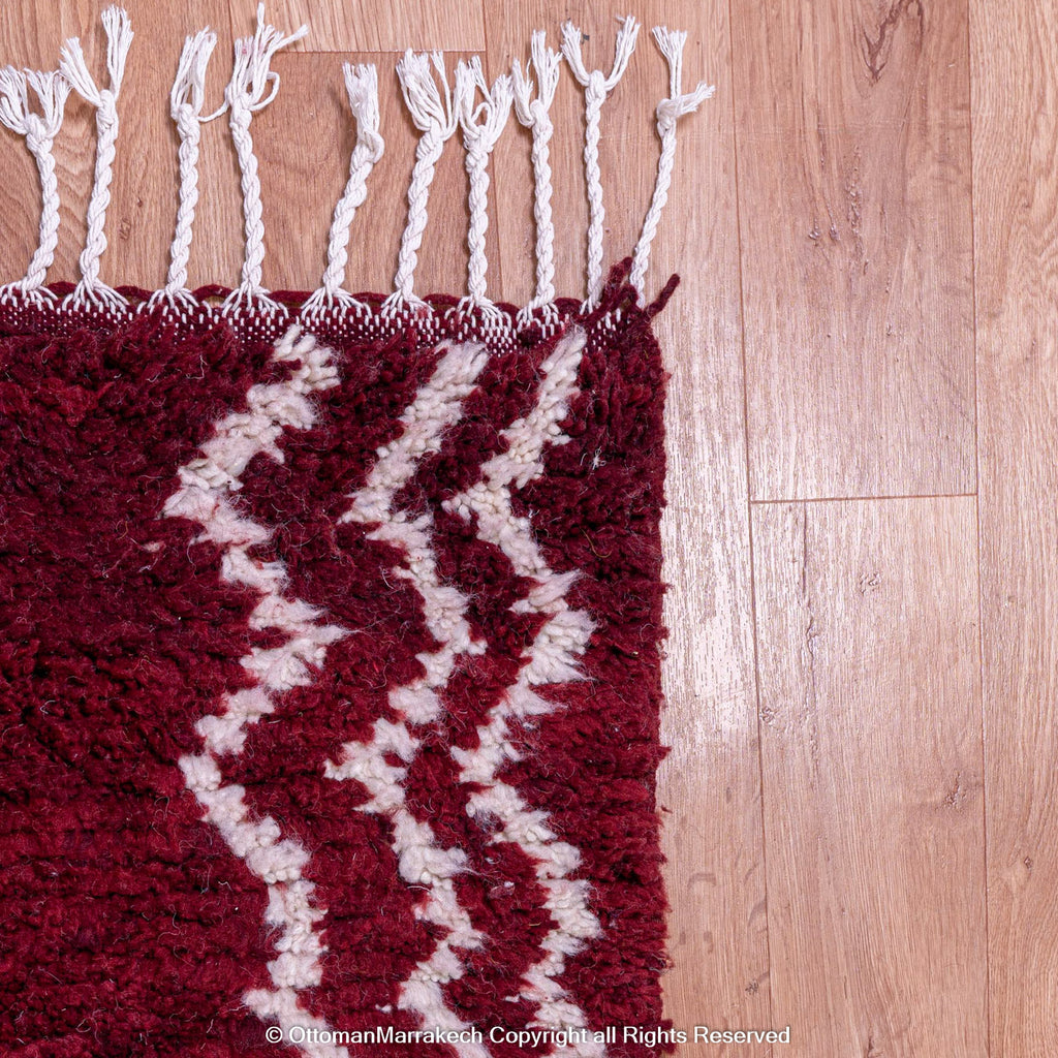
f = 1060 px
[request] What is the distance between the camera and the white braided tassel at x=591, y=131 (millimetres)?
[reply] 504
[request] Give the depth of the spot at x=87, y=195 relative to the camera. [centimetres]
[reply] 49.9
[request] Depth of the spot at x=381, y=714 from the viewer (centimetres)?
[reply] 49.2
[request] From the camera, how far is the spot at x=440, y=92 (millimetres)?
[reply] 506
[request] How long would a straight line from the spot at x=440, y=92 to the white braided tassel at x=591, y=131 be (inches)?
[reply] 2.9
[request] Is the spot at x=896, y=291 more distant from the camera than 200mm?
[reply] yes
